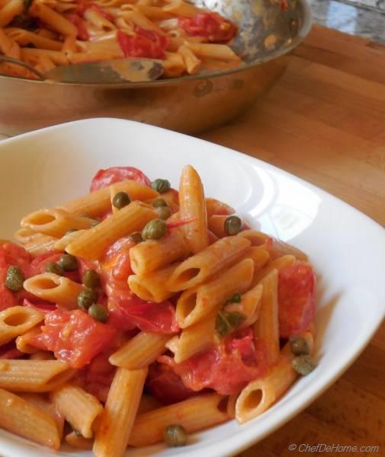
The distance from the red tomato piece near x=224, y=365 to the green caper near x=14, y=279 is 10.8 centimetres.
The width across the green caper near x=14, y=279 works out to 0.8 centimetres.
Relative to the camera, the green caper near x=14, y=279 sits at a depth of 49.2 centimetres.
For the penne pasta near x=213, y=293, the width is 1.2 centimetres.
